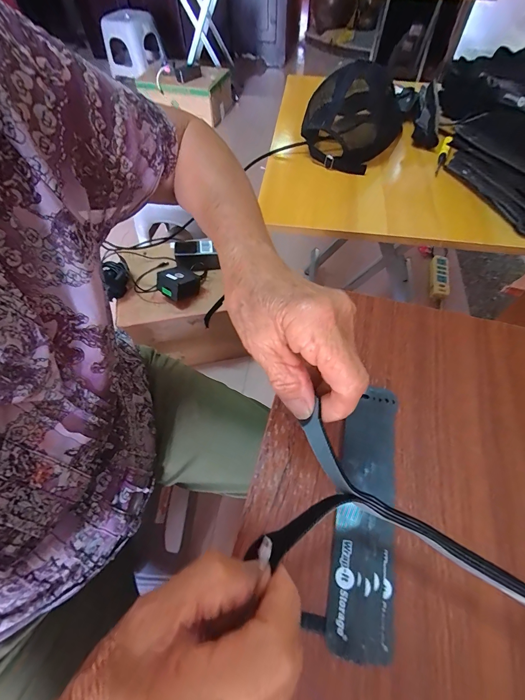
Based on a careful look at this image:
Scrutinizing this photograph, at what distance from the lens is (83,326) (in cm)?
22.6

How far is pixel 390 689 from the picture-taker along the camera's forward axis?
19.8 centimetres

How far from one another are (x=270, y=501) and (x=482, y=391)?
23.7cm

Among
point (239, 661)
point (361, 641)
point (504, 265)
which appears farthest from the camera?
point (504, 265)

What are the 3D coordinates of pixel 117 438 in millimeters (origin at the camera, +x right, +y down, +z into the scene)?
(-141, 86, 298)

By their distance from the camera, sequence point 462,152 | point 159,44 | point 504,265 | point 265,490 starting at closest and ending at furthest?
point 265,490 < point 462,152 < point 504,265 < point 159,44

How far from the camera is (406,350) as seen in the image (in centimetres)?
32.5

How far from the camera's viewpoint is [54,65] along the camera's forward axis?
181 millimetres

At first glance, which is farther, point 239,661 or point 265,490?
point 265,490

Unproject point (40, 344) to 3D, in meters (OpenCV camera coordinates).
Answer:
(-0.145, -0.003, 0.200)

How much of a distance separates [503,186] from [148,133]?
0.53 m

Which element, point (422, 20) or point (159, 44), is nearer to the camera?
point (422, 20)

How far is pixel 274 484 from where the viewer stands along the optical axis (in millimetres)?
280

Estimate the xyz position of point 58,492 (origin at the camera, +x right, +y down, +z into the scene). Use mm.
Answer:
(-155, 108, 232)

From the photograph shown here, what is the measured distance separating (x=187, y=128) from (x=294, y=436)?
0.30 meters

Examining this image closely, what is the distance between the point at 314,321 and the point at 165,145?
0.696 feet

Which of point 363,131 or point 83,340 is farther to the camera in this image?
point 363,131

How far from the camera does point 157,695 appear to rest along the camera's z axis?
107 millimetres

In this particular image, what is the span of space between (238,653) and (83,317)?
21.4cm

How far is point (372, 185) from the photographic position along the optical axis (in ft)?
1.81

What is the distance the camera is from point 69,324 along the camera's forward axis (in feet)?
0.74

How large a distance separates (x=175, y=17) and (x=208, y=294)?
2.23 m

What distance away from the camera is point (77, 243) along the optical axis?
205 millimetres
